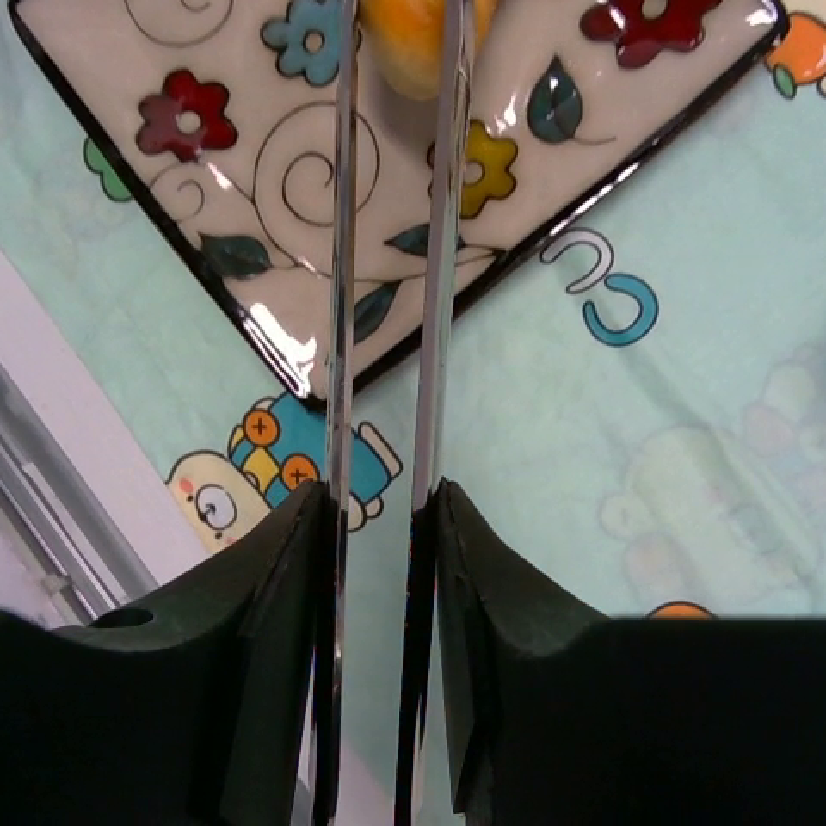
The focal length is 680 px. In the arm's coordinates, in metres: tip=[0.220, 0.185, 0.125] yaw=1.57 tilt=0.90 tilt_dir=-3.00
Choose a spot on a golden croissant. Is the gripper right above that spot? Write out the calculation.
Golden croissant: pixel (403, 30)
Spot straight below the gripper: (442, 465)
Offset right in the picture: about -0.006 m
Offset up in the picture: about 0.134 m
Picture right, in the arm's axes = (cos(yaw), sin(yaw)) = (cos(1.57), sin(1.57)) = (0.001, 1.000)
Picture up, in the arm's axes = (-sin(yaw), cos(yaw)) = (-1.000, 0.001)
Move = offset right * picture right + offset up * picture up = -0.006 * (0.001, 1.000) + 0.134 * (-1.000, 0.001) = (-0.134, -0.006) m
New position = tip + move = (0.220, 0.185) + (-0.134, -0.006) = (0.086, 0.179) m
Length of the move = sqrt((-0.134)^2 + (-0.006)^2) = 0.134 m
Lined up (within 0.02 m)? 0.134 >= 0.02, so no
